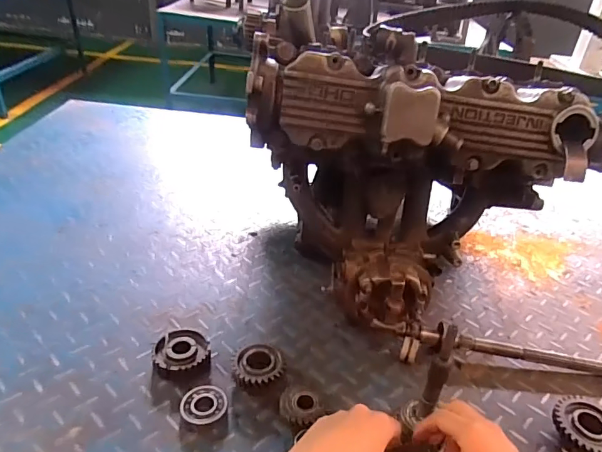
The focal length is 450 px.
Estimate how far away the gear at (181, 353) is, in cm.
57.4
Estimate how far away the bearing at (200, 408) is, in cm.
51.7
